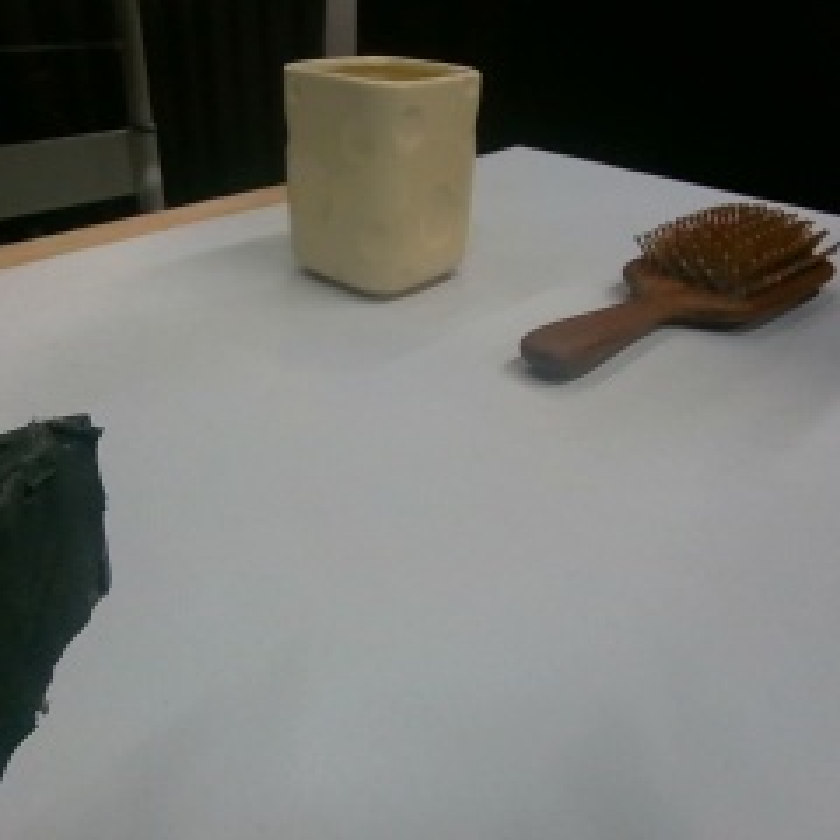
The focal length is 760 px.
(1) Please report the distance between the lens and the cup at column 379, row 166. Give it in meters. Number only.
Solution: 0.368
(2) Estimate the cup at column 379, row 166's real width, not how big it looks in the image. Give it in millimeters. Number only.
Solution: 97
